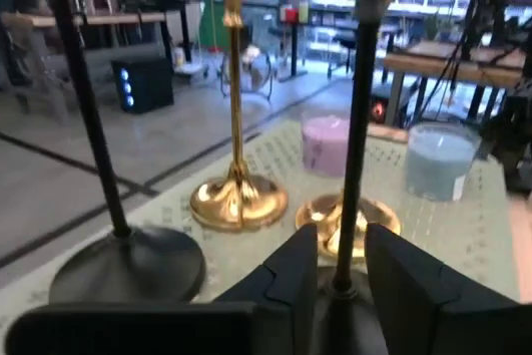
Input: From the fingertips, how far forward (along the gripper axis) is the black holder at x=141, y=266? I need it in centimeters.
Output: around 6 cm
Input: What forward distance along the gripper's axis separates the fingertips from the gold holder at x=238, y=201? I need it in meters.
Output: around 0.12 m
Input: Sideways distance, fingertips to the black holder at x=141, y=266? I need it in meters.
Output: left 0.11 m
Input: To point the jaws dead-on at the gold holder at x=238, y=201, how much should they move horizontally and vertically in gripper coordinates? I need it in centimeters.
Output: left 6 cm, down 4 cm
